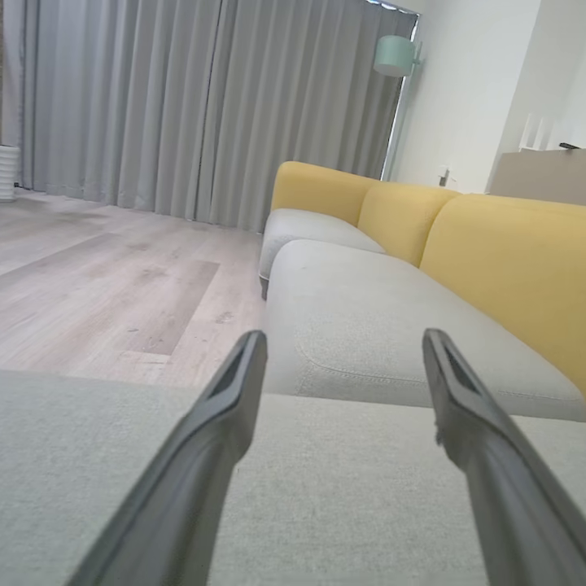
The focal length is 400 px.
(1) If you guide a person facing the camera toward the mint lamp shade by clock directions, with 12 straight ahead, is it closer to 3 o'clock or 9 o'clock?
[a] 3 o'clock [b] 9 o'clock
Solution: [b]
(2) To set a cup down right next to the mint lamp shade, which side of the image should it go on, left or right?
[a] left [b] right
Solution: [b]
